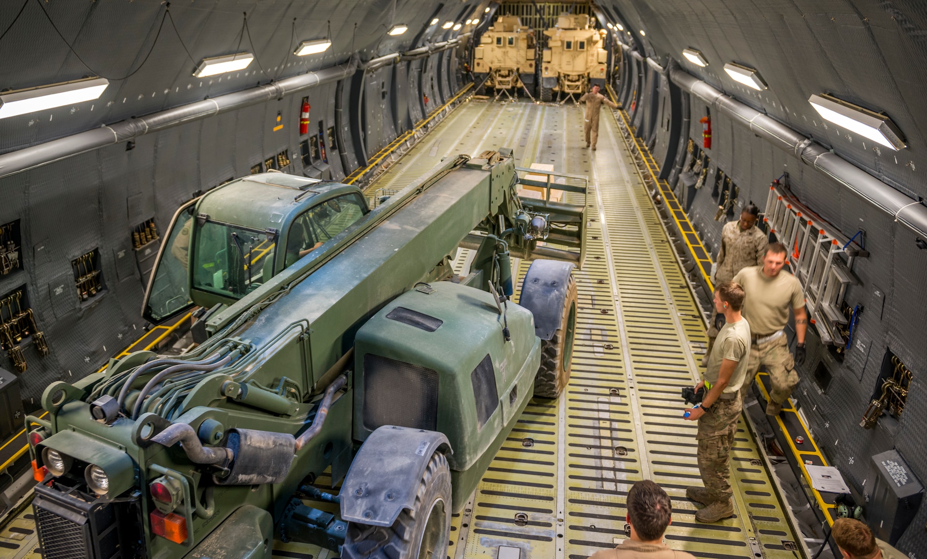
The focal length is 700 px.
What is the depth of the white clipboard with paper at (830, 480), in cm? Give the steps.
Endpoints: (805, 465), (849, 492)
Actual span ≈ 42.9 cm
Span in the image = √((849 − 805)² + (492 − 465)²) = 52 px
Distance = focal length × actual span / span in the image = 700 × 42.9 / 52 = 577.5 cm
